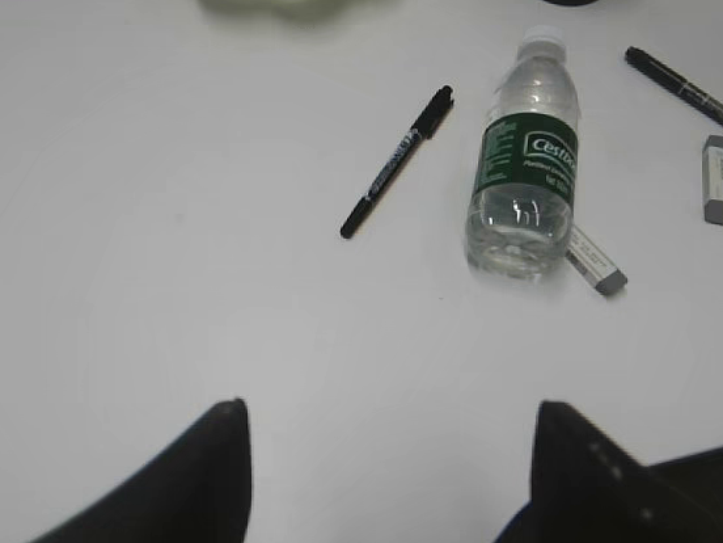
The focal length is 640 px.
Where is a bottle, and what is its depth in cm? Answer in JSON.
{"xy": [520, 219], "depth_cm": 35.5}
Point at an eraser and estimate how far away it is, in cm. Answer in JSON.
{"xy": [718, 156], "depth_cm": 43.0}
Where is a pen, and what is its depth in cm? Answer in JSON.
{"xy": [423, 127], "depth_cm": 43.9}
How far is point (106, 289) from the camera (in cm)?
38.2
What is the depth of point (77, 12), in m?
0.498
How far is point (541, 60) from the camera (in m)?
0.416
